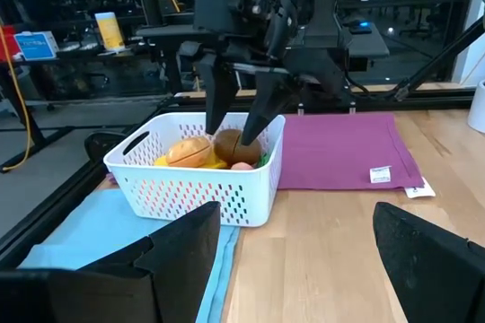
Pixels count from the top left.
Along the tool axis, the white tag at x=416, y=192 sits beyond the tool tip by 23.7 centimeters.
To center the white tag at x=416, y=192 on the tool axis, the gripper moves 17.1 centimeters right and 10.3 centimeters down.
